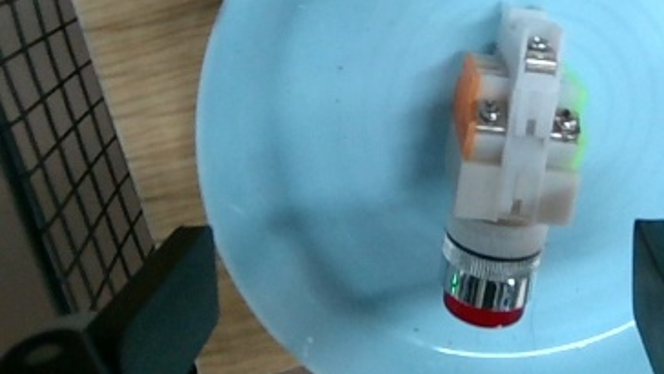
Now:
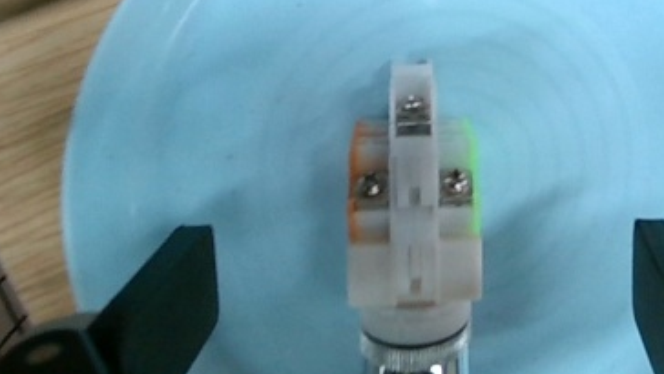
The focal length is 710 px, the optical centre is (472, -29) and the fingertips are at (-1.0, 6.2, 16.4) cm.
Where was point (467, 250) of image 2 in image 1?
[566, 182]
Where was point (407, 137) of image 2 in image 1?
[533, 74]
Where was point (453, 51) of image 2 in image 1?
[556, 2]
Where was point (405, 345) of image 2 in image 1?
[490, 257]
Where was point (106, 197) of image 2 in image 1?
[231, 87]
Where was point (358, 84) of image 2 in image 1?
[468, 19]
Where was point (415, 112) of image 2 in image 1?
[541, 52]
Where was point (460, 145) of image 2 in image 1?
[570, 87]
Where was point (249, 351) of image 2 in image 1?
[329, 244]
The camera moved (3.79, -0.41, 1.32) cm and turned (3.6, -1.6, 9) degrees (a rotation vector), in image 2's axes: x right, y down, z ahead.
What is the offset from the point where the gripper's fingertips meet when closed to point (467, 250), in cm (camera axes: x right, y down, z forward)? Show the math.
In image 1: (566, 182)
Lens distortion: small
Without the rotation = (566, 182) rotated by (-3.6, 1.6, -9) degrees = (625, 213)
Disparity in x = 625 - 467 = 158 px
Pixels from centre = 625 - 472 = 153 px
Depth = (focal length * move right - pixels from centre * move ahead) / disparity = (710 * 3.79 - 153 * 1.32) / 158 = (2690.9 - 201.96) / 158 = 2488.94 / 158 = 15.8 cm
Right of the camera = (x - centre x) * depth / focal length = (467 - 472) * 15.8 / 710 = -0.1 cm
Down from the camera = (y - centre y) * depth / focal length = (250 - (-29)) * 15.8 / 710 = 6.2 cm
Offset = (right, down, depth) - fingertips = (-0.1, 6.2, 15.8) - (-1.0, 6.2, 16.4) = (0.9, 0.0, -0.6) cm
Between the fingers? yes
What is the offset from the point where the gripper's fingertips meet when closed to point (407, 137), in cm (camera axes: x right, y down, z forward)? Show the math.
In image 1: (533, 74)
Lens distortion: small
Without the rotation = (533, 74) rotated by (-3.6, 1.6, -9) degrees = (573, 108)
Disparity in x = 573 - 407 = 166 px
Pixels from centre = 573 - 472 = 101 px
Depth = (focal length * move right - pixels from centre * move ahead) / disparity = (710 * 3.79 - 101 * 1.32) / 166 = (2690.9 - 133.32) / 166 = 2557.58 / 166 = 15.4 cm
Right of the camera = (x - centre x) * depth / focal length = (407 - 472) * 15.4 / 710 = -1.4 cm
Down from the camera = (y - centre y) * depth / focal length = (137 - (-29)) * 15.4 / 710 = 3.6 cm
Offset = (right, down, depth) - fingertips = (-1.4, 3.6, 15.4) - (-1.0, 6.2, 16.4) = (-0.4, -2.6, -1.0) cm
Between the fingers? no
